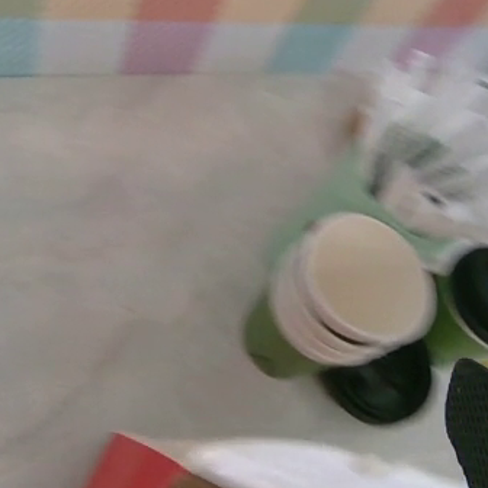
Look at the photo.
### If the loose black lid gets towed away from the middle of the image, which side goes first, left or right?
right

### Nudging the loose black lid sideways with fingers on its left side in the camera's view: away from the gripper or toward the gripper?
away from the gripper

